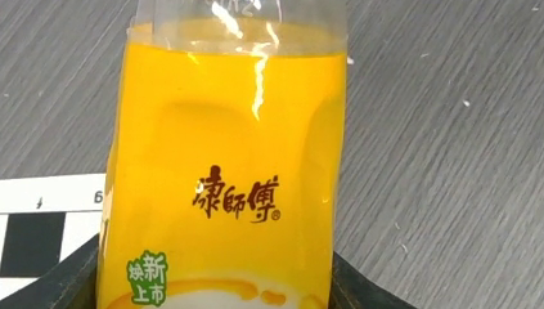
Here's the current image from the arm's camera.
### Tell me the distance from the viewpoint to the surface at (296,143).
approx. 3.5in

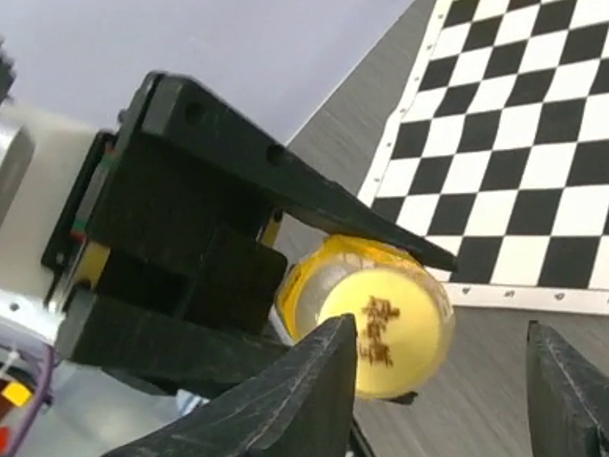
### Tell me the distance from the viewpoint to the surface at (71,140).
approx. 9.4in

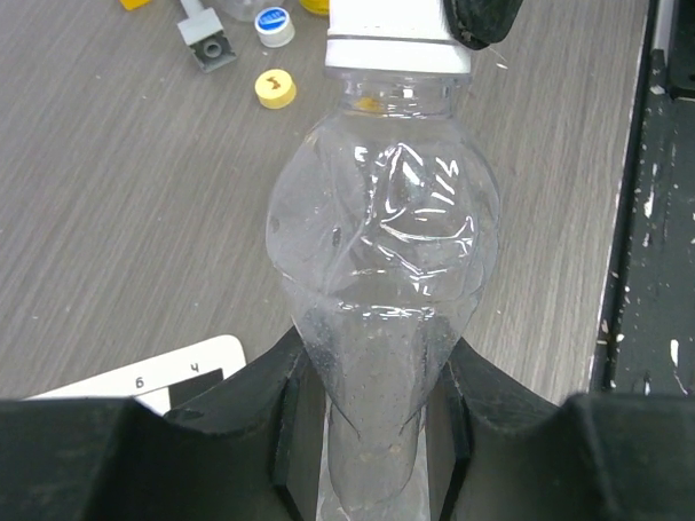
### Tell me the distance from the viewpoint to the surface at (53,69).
approx. 18.2in

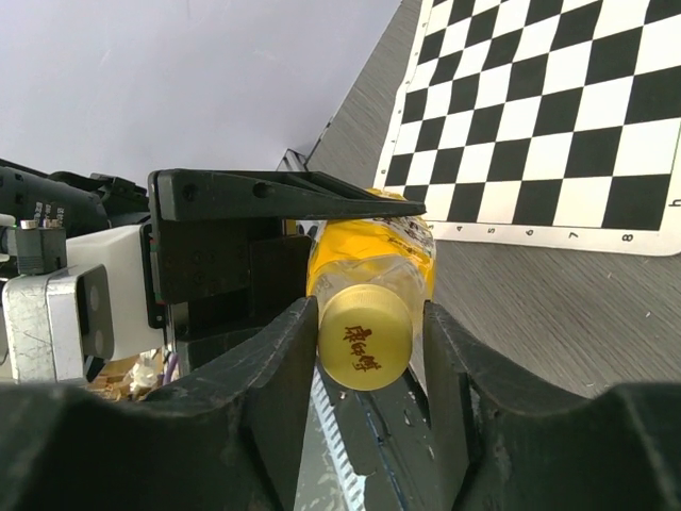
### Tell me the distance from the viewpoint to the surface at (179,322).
approx. 8.9in

